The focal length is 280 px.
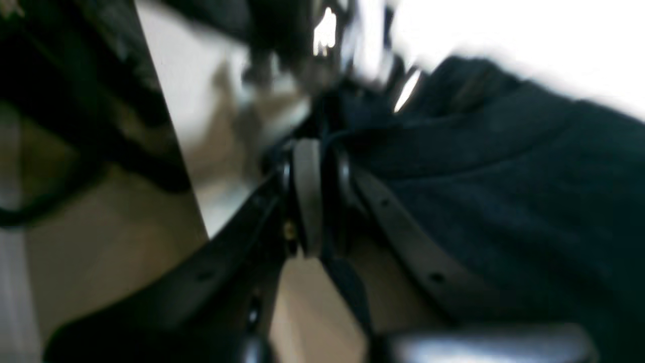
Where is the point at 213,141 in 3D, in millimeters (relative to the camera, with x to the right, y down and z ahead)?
(-84, -31, 212)

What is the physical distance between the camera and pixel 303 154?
10.4 centimetres

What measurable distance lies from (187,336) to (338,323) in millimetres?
148

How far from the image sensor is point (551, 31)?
0.646 feet

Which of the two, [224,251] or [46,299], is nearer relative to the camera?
[224,251]

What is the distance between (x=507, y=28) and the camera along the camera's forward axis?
7.88 inches

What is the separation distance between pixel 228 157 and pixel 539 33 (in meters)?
0.24

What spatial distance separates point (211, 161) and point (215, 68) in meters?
0.08

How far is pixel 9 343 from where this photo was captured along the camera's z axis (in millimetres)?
854

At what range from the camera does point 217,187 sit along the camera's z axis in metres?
0.20

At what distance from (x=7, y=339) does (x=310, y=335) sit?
1.28 meters

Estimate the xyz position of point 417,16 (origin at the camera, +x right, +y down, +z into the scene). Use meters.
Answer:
(0.072, -0.126, 0.209)

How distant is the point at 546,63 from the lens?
189 millimetres

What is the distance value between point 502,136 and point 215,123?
0.658 feet

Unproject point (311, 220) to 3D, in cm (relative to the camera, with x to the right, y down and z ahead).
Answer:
(-0.4, 1.4, 9.9)

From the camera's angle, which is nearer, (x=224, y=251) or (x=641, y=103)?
(x=224, y=251)

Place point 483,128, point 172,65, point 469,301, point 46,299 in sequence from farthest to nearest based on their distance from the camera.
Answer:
point 46,299 → point 172,65 → point 483,128 → point 469,301

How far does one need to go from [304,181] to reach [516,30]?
0.686 feet

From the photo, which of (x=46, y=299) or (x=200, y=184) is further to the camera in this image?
(x=46, y=299)

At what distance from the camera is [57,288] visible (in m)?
0.89

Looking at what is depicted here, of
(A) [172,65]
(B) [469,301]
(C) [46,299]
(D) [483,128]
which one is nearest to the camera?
(B) [469,301]

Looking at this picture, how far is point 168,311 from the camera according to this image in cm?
4.8

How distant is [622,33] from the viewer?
0.624ft
